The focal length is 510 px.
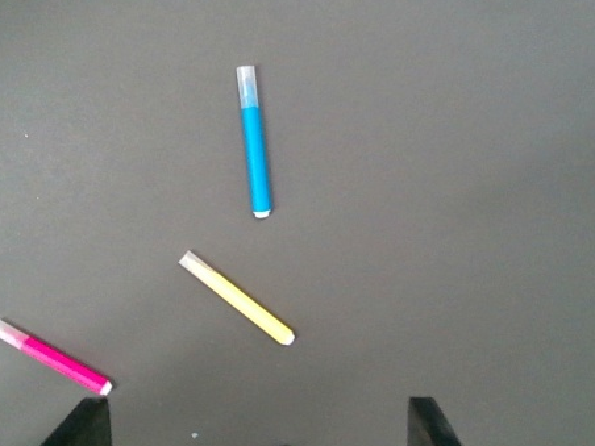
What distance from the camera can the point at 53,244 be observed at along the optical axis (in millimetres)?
480

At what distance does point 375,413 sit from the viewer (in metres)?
0.518

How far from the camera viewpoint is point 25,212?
0.473 m

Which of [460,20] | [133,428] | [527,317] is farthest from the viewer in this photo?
[133,428]

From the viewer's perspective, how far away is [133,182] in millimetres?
466

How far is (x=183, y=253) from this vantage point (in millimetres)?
481

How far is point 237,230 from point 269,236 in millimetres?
30

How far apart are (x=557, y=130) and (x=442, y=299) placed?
181 mm

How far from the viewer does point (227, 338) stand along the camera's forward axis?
0.501 metres

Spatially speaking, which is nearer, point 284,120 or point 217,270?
point 284,120

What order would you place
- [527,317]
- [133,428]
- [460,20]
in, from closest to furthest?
[460,20] → [527,317] → [133,428]

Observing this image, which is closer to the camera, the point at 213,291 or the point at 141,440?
the point at 213,291

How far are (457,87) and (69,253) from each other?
1.273 ft

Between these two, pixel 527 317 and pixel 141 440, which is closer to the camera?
pixel 527 317

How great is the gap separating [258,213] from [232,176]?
41mm

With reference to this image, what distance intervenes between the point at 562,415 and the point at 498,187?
249 millimetres

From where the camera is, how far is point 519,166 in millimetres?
460

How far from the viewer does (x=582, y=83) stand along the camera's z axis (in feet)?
1.454

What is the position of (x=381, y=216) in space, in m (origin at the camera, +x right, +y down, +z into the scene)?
(0.076, -0.006, 0.471)

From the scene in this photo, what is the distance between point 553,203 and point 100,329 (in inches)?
17.62

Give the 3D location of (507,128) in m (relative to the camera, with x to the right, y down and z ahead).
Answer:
(0.183, -0.083, 0.452)

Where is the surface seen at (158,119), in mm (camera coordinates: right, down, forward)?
(-124, -92, 453)

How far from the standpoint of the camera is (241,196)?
0.468 meters
